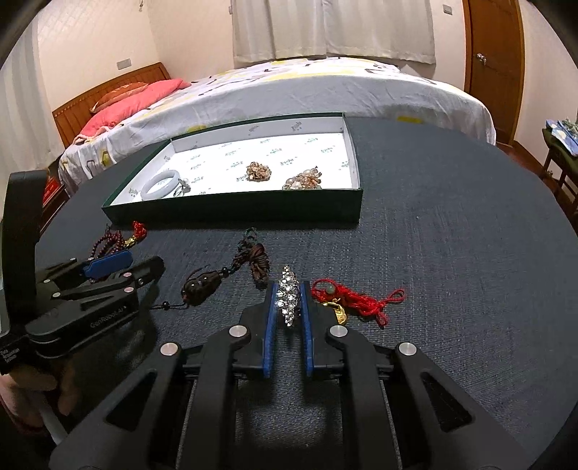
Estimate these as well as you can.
depth at the rhinestone brooch at [288, 301] - 12 cm.
depth at pixel [454, 234] - 16 cm.
depth at pixel [119, 259] - 18 cm.
depth at pixel [379, 250] - 17 cm.
